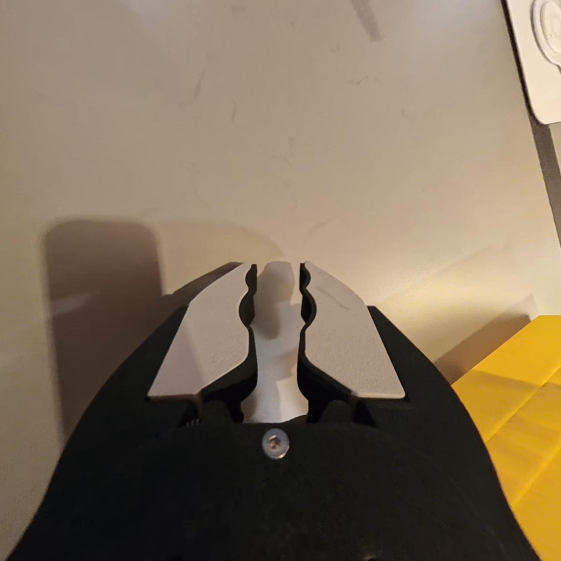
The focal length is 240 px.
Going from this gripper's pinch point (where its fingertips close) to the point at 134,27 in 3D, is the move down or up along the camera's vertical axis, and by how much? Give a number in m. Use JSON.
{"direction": "up", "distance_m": 0.135}

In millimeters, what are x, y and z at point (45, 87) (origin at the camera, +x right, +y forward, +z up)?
(-116, 117, 95)

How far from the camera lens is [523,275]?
0.880 ft

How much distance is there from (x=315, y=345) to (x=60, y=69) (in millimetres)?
182

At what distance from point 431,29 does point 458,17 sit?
0.171 ft

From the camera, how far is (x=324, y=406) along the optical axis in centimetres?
7.2

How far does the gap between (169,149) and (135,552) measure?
0.16 m

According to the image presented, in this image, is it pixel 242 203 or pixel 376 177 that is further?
pixel 376 177

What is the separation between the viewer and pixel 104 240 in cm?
12.3

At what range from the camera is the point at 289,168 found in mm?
165

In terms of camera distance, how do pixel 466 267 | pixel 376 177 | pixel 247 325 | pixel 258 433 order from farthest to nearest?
1. pixel 466 267
2. pixel 376 177
3. pixel 247 325
4. pixel 258 433

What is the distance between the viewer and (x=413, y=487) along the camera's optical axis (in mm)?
44

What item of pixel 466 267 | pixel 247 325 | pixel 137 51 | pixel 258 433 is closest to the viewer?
pixel 258 433

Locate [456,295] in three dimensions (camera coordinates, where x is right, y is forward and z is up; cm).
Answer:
(16.8, 22.4, -1.4)

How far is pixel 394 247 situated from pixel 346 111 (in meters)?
0.12

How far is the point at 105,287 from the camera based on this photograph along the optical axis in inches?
4.81

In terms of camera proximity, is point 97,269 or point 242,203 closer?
point 97,269

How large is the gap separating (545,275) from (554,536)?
0.998 ft

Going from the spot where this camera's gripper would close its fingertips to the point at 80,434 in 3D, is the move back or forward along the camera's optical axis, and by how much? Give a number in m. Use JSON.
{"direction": "back", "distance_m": 0.090}

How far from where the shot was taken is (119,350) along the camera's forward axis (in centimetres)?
12.3

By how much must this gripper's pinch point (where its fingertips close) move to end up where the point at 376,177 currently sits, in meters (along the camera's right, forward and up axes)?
(0.080, 0.050, 0.077)

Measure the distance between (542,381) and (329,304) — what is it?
0.665ft

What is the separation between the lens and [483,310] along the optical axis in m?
0.24

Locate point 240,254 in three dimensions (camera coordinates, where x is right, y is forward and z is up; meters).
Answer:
(-0.026, 0.150, 0.017)

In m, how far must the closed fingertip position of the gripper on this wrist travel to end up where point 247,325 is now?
0.05

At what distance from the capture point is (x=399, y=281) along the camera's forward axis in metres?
0.20
